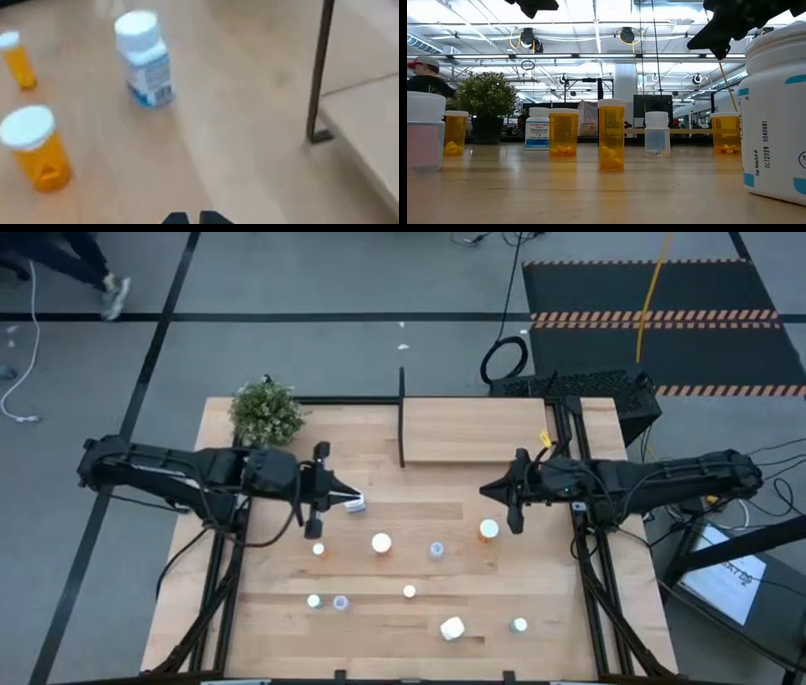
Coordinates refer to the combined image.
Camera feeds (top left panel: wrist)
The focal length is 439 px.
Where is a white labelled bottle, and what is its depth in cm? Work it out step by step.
Location: (144, 58)
Opposite edges: (131, 10), (158, 106)
Size in pixels = √((158 − 131)² + (106 − 10)²) = 100 px
Physical size ≈ 9.2 cm
Distance from the camera = focal length × physical size / size in pixels = 439 × 9.2 / 100 = 40.4 cm
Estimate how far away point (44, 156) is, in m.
0.350
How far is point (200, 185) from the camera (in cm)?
36.1
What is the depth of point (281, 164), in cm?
36.2
